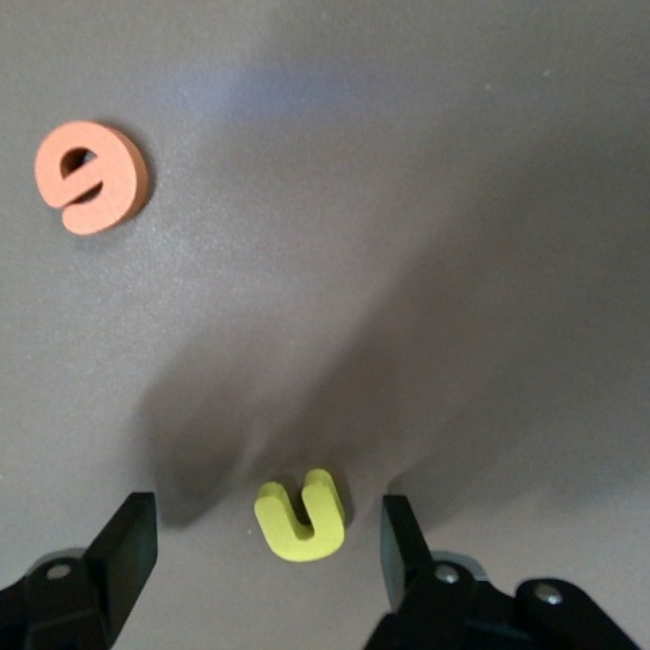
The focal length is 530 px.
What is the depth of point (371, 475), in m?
0.152
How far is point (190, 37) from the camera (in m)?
0.127
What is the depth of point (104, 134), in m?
0.125
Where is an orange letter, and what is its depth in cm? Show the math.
Location: (100, 190)
Opposite edges: (57, 129), (124, 218)
Size in pixels = √((124 − 57)² + (218 − 129)²) = 111 px
True size ≈ 2.6 cm
Distance = focal length × true size / size in pixels = 530 × 2.6 / 111 = 12.4 cm
